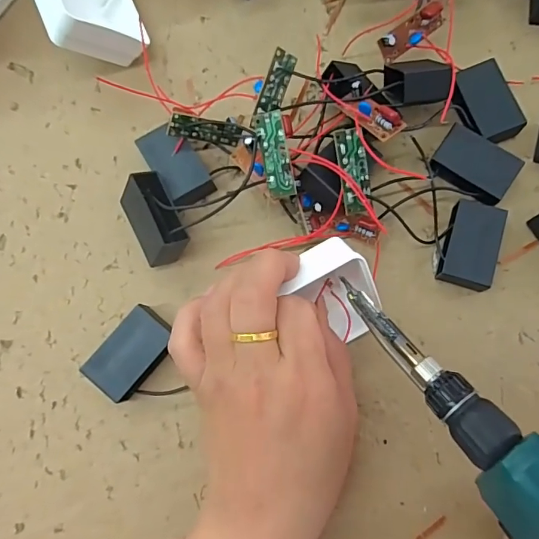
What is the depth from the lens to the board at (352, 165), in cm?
23.8
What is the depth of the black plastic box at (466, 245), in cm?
26.0
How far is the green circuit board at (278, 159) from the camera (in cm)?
23.9
